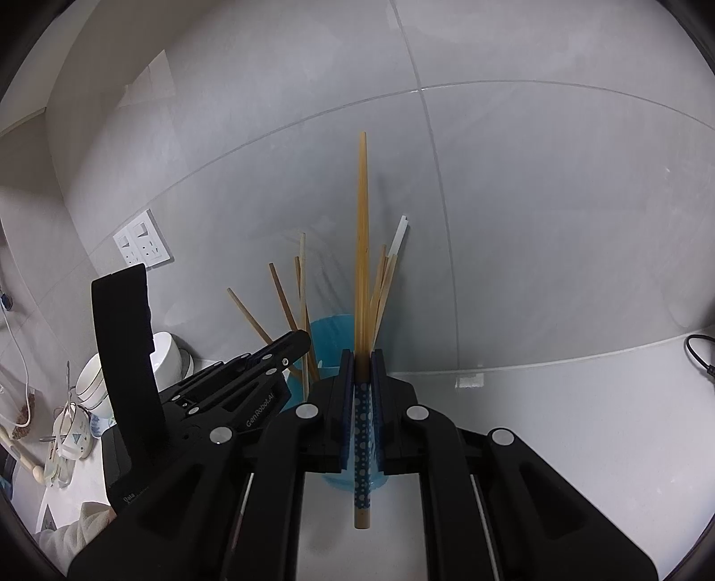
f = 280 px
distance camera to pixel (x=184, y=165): 0.247 metres
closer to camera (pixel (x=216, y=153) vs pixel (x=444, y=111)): pixel (x=444, y=111)
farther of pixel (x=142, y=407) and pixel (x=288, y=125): pixel (x=288, y=125)
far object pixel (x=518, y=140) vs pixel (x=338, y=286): pixel (x=338, y=286)
